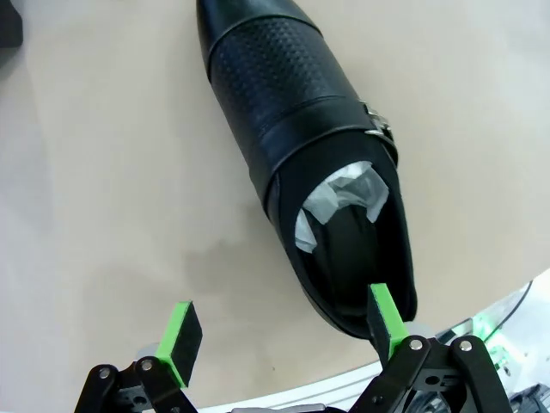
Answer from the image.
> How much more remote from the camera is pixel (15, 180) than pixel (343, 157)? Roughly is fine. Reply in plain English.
Pixel (15, 180) is farther by 0.07 m.
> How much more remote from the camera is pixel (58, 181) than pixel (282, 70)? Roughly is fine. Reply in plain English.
Pixel (58, 181) is farther by 0.06 m.
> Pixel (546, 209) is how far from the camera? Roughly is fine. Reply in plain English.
Looks like 0.26 m.
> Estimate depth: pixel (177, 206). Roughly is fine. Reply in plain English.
Pixel (177, 206) sits about 0.23 m away.
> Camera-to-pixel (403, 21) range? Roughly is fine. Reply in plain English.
Depth: 0.21 m.
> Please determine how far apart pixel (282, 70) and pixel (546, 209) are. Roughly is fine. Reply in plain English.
The distance is about 0.32 m.
